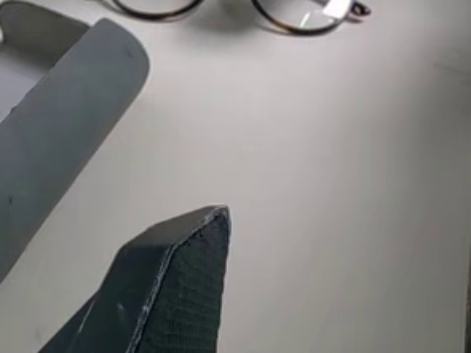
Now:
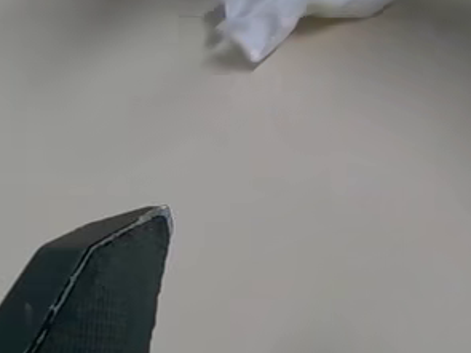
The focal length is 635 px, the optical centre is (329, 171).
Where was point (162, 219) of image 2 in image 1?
on the gripper
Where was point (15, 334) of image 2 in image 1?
on the gripper
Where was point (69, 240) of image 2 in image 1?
on the gripper
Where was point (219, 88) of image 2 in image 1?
out of view
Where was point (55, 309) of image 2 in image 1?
on the gripper
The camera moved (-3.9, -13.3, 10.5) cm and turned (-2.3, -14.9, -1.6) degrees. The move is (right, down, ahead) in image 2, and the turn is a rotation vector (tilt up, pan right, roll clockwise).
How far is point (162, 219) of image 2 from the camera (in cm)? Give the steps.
Match in image 1: it moves with the camera, so can't triangulate
Depth ~ 9.8 cm
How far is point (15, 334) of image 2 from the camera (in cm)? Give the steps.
Match in image 1: it moves with the camera, so can't triangulate
Depth ~ 6.2 cm
